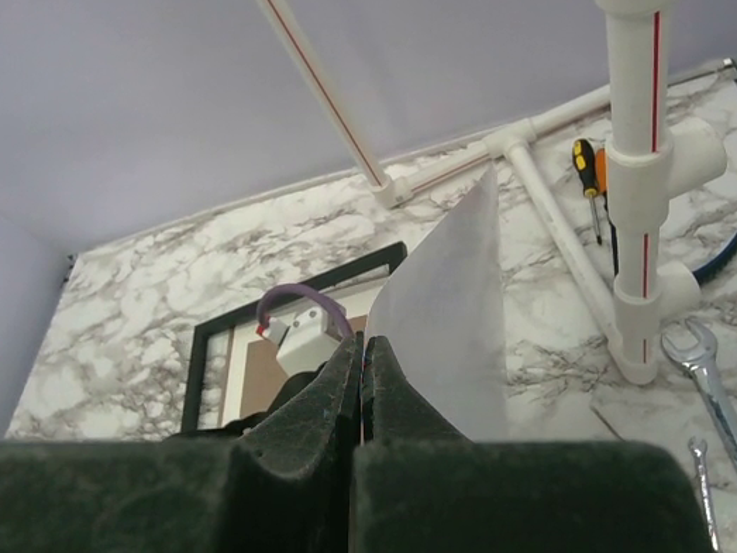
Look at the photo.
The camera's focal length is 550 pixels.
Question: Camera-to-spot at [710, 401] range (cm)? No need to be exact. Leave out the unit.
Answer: 49

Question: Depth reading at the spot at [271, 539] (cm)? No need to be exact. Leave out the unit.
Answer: 5

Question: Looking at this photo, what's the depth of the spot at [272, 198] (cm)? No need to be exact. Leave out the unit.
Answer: 91

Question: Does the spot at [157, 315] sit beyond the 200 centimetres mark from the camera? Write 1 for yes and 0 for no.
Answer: 0

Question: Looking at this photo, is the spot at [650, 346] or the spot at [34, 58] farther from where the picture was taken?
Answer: spot at [34, 58]

